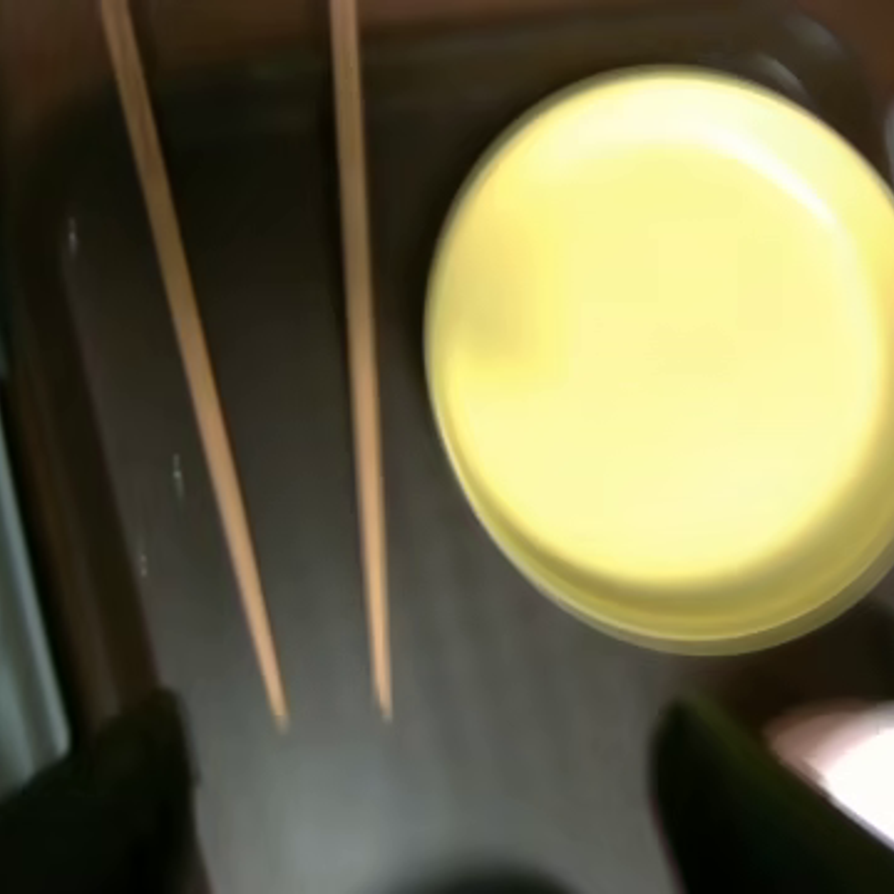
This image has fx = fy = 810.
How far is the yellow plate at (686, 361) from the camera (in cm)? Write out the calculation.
Physical size: about 19.2 cm
Edges: (687, 70), (687, 649)
Apparent size = 649 - 70 = 579 px
Distance = focal length * physical size / apparent size = 810 * 19.2 / 579 = 26.9 cm
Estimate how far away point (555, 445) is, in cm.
26.9
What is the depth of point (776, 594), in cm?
27.5
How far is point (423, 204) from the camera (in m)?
0.265
